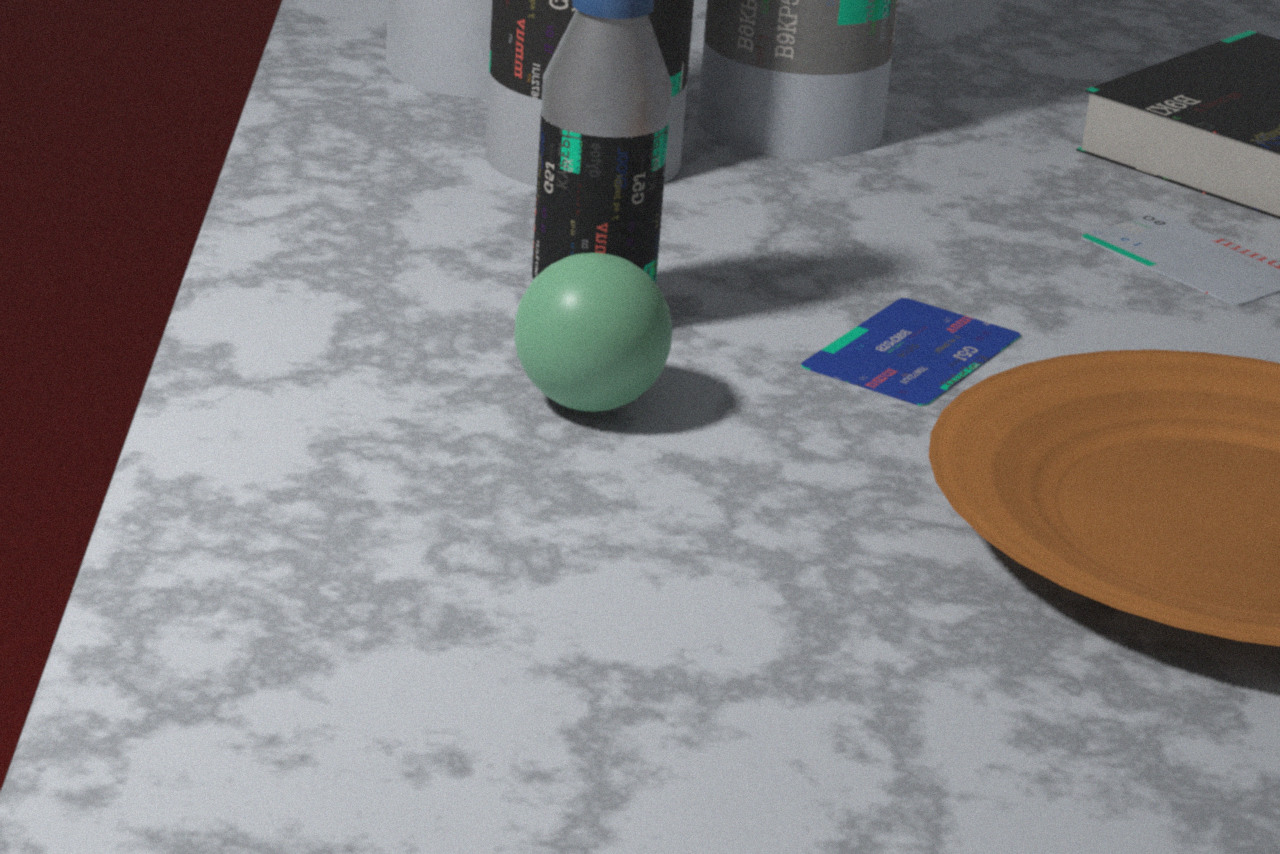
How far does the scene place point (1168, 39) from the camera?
1402 millimetres

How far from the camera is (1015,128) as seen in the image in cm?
125.6

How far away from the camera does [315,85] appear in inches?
48.80

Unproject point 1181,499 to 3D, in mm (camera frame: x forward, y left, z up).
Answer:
(908, -188, -25)

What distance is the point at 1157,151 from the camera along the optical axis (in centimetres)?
120.5

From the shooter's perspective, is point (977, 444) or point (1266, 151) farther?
point (1266, 151)

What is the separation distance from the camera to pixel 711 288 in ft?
3.461

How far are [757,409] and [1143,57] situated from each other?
1.654 ft

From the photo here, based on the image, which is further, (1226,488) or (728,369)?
(728,369)

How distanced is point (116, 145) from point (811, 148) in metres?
2.145

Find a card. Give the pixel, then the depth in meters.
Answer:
(911, 351), 1.011 meters

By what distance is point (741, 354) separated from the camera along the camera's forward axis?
1.000m

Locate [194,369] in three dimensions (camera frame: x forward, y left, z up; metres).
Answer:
(0.954, 0.162, 0.021)

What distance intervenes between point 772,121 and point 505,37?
138 millimetres

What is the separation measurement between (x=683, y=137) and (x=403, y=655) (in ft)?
1.570

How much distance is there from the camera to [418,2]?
122.9 cm

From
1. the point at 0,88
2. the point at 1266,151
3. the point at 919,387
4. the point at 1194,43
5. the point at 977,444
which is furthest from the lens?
the point at 0,88

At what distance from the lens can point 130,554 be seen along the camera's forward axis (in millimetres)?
830
